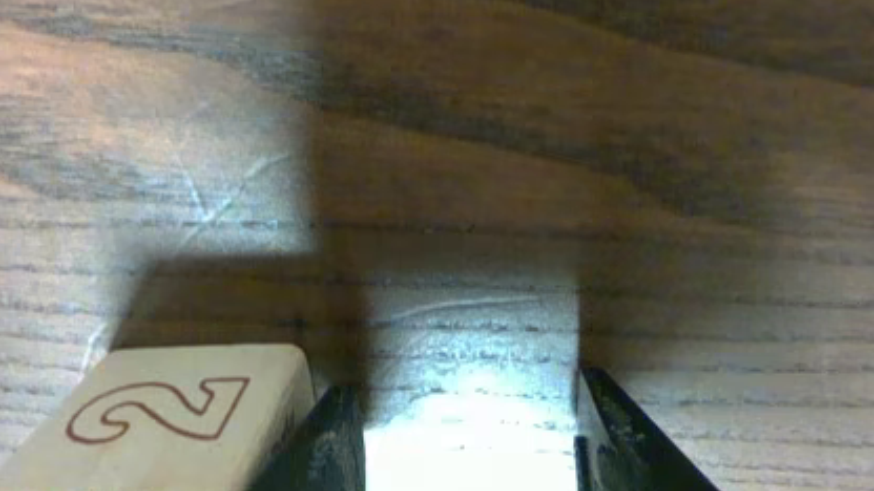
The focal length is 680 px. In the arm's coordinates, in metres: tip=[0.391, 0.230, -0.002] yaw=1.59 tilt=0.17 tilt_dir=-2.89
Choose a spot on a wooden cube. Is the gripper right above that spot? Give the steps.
Wooden cube: pixel (137, 464)
Spot straight below the gripper: (451, 418)
Offset right in the picture ≈ -0.033 m
Offset up in the picture ≈ 0.010 m, after correcting for the viewing angle (in raw pixels, the point is below the landing spot)
Picture right, in the arm's axes = (cos(yaw), sin(yaw)) = (cos(1.59), sin(1.59)) = (-0.019, 1.000)
Picture up, in the arm's axes = (-sin(yaw), cos(yaw)) = (-1.000, -0.019)
Move = offset right × picture right + offset up × picture up = -0.033 × (-0.019, 1.000) + 0.010 × (-1.000, -0.019) = (-0.009, -0.033) m
Target = tip + move = (0.391, 0.230) + (-0.009, -0.033) = (0.382, 0.197) m
Length of the move = √((-0.009)² + (-0.033)²) = 0.034 m
Lined up (within 0.02 m)? 0.034 ≥ 0.02, so no
